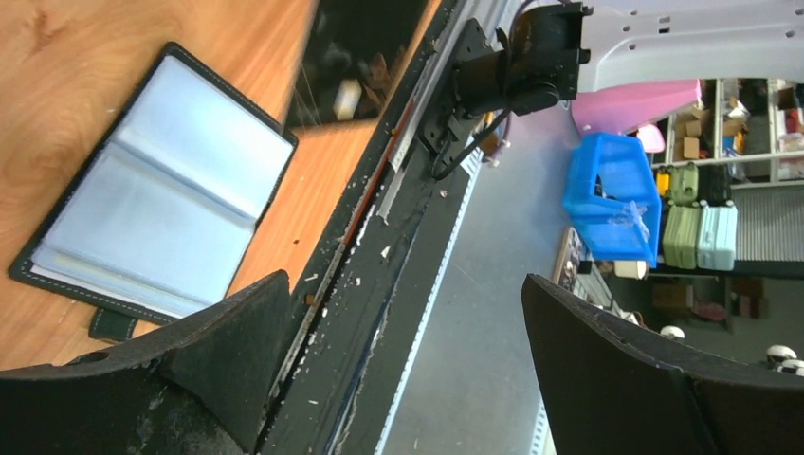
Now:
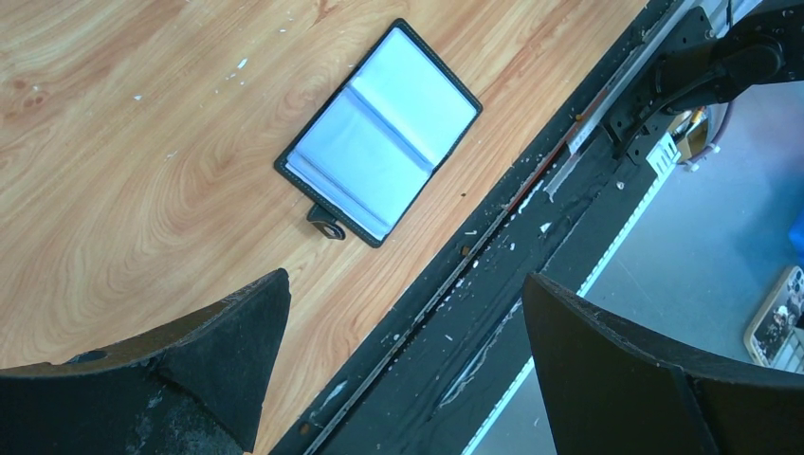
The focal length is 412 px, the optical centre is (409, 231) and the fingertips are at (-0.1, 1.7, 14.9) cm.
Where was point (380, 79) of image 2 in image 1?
[160, 124]
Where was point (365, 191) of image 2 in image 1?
[171, 273]
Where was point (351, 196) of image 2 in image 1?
[152, 285]
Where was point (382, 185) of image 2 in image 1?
[193, 259]
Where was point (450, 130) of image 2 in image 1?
[268, 174]
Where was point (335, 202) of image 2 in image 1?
[130, 298]
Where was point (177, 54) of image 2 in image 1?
out of view
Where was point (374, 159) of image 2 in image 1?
[174, 230]
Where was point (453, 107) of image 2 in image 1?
[265, 145]
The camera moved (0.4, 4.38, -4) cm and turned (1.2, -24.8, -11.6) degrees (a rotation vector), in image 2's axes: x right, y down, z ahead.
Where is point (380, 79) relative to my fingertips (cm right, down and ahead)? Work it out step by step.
Match in image 1: (160, 124)
Lens distortion: small
Without the rotation = (160, 124) rotated by (-1.2, 24.8, 11.6) degrees = (384, 122)
Parallax in y = 122 − 79 = 43 px
Pixels from centre = 122 − 231 = -109 px
Depth = (focal length × move down − pixels from centre × move ahead) ÷ parallax = (412 × 4.38 − (-109) × (-4)) ÷ 43 = (1804.56 − 436) ÷ 43 = 1368.56 ÷ 43 = 31.8 cm
Right of the camera = (x − centre x) × depth ÷ focal length = (380 − 409) × 31.8 ÷ 412 = -2.2 cm
Down from the camera = (y − centre y) × depth ÷ focal length = (79 − 231) × 31.8 ÷ 412 = -11.7 cm
Offset = (right, down, depth) − fingertips = (-2.2, -11.7, 31.8) − (-0.1, 1.7, 14.9) = (-2.1, -13.4, 16.9) cm
Would closing now pinch that exact spot? no
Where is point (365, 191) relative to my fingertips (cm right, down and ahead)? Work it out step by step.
Match in image 1: (171, 273)
Lens distortion: small
Without the rotation = (171, 273) rotated by (-1.2, 24.8, 11.6) degrees = (367, 250)
Parallax in y = 250 − 191 = 59 px
Pixels from centre = 250 − 231 = 19 px
Depth = (focal length × move down − pixels from centre × move ahead) ÷ parallax = (412 × 4.38 − 19 × (-4)) ÷ 59 = (1804.56 − (-76)) ÷ 59 = 1880.56 ÷ 59 = 31.9 cm
Right of the camera = (x − centre x) × depth ÷ focal length = (365 − 409) × 31.9 ÷ 412 = -3.4 cm
Down from the camera = (y − centre y) × depth ÷ focal length = (191 − 231) × 31.9 ÷ 412 = -3.1 cm
Offset = (right, down, depth) − fingertips = (-3.4, -3.1, 31.9) − (-0.1, 1.7, 14.9) = (-3.3, -4.8, 17.0) cm
Would closing now pinch that exact spot? no
